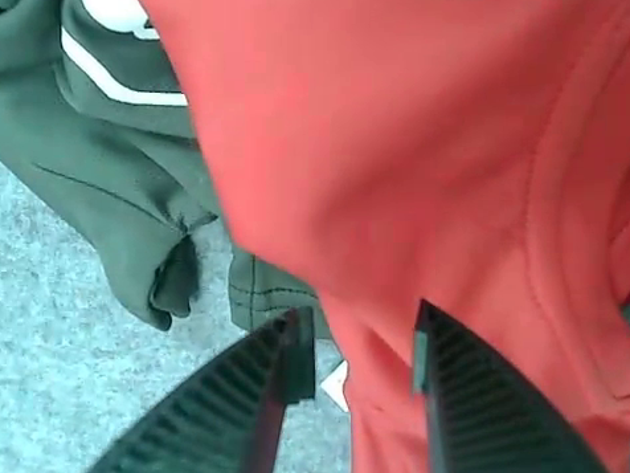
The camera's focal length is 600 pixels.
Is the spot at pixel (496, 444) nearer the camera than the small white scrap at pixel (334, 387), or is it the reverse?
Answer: the spot at pixel (496, 444)
